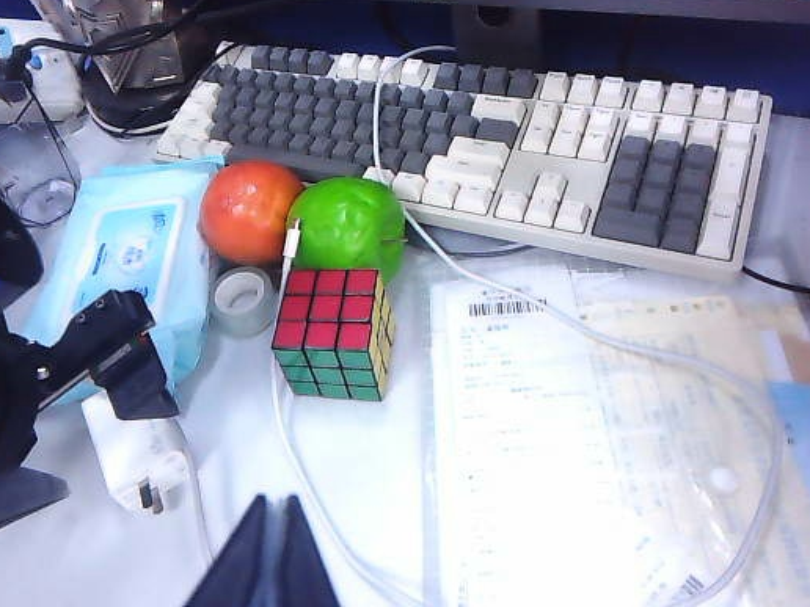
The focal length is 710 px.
**what's the camera-frame offset from the keyboard @ (x=609, y=168) to the tape roll @ (x=244, y=300) (left/right, up/down, forward/back)? [cm] Roughly is fine.**
left 24, down 9, forward 3

**Looking at the picture, would you say the keyboard @ (x=609, y=168) is left or right of the green apple?**
right

**Is the green apple narrow enough for fingers limited to a 10cm opening? True or false?**
True.

